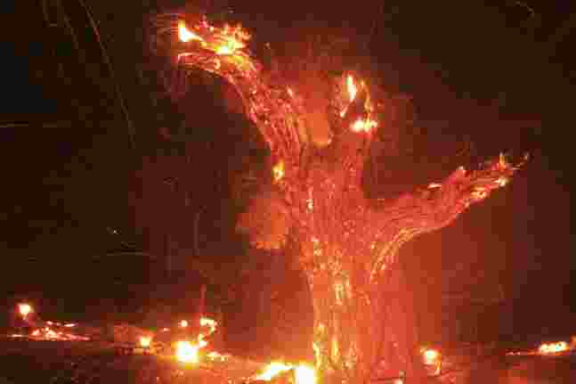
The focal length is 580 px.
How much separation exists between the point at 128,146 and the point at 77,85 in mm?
1163

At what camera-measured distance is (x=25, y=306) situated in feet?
30.2

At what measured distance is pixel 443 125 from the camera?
786 centimetres

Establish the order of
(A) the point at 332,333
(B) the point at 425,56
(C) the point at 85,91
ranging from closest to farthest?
(A) the point at 332,333, (B) the point at 425,56, (C) the point at 85,91

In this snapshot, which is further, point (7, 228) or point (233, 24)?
point (7, 228)

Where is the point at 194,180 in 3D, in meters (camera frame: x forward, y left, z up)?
(8.89, 1.40, 0.18)

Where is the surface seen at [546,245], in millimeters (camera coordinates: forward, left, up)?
(9159, -4194, -866)

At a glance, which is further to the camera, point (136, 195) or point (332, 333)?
point (136, 195)

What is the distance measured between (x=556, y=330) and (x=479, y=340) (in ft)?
4.51

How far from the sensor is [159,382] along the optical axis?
5.57 metres

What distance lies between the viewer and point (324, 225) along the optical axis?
5.84 m

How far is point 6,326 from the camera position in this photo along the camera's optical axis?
8854 mm

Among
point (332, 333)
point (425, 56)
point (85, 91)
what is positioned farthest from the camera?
point (85, 91)

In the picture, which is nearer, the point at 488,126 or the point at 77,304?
the point at 488,126

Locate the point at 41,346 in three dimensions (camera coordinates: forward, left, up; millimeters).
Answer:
(6908, 2832, -1774)

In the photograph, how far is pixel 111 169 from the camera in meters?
9.46

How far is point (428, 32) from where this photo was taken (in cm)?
751

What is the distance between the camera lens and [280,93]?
5.90m

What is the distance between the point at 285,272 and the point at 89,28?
4.48 meters

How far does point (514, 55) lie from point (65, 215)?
7.39m

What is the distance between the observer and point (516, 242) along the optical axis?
915cm

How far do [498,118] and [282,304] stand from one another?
4.15 meters

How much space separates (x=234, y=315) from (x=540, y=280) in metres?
4.94
